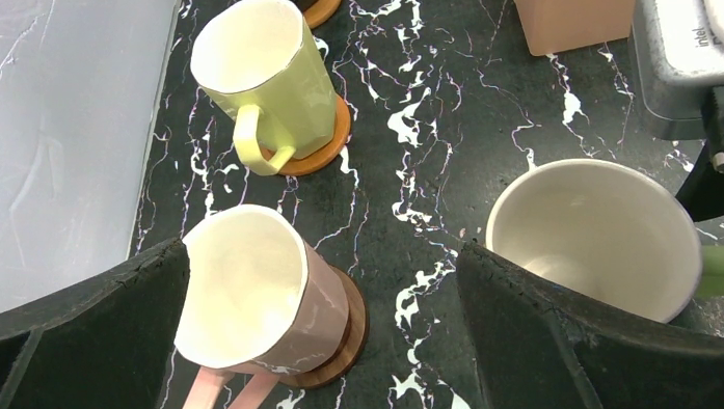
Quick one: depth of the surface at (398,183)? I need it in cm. Depth: 35.6 cm.
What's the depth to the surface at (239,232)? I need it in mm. 243 mm from the camera.
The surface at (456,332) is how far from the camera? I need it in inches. Roughly 11.9 in.
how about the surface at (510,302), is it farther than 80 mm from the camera Yes
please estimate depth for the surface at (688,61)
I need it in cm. The depth is 10.1 cm.
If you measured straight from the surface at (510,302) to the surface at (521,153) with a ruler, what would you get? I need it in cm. About 25.3 cm, straight-line.
